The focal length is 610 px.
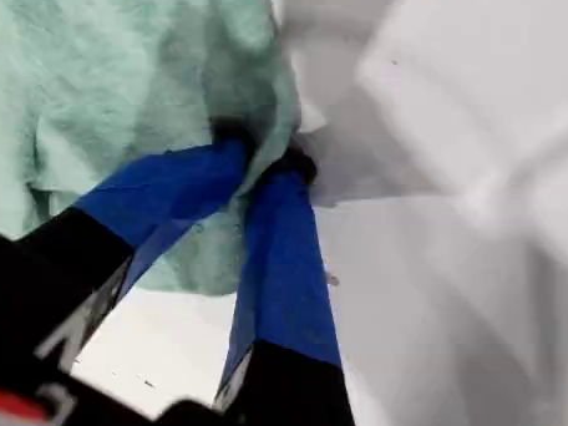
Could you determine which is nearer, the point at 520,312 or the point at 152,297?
the point at 520,312

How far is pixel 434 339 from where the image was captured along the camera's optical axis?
165mm

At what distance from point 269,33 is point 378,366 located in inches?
3.88

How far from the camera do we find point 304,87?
151mm

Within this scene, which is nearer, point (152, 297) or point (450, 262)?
point (450, 262)

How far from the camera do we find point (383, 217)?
0.16 meters

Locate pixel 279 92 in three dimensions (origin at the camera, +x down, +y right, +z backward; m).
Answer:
(-0.028, -0.001, -0.145)

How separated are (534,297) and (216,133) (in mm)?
86

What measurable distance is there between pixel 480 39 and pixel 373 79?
0.02 meters

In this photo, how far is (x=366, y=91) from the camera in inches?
5.69

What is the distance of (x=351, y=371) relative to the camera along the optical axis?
0.18 metres

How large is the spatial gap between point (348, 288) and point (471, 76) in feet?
0.22

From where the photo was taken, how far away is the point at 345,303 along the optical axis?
174 millimetres

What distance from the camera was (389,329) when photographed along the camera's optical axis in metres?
0.17

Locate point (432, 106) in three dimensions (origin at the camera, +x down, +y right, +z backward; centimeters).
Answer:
(-2.4, 3.3, -13.9)

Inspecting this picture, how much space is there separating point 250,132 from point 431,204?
0.05 metres

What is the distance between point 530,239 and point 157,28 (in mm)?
98

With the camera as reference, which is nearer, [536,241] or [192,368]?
[536,241]

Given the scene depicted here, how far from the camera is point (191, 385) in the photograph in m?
0.22

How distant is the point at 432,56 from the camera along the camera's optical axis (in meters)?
0.13

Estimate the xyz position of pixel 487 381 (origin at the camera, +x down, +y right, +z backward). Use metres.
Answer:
(0.044, 0.053, -0.163)
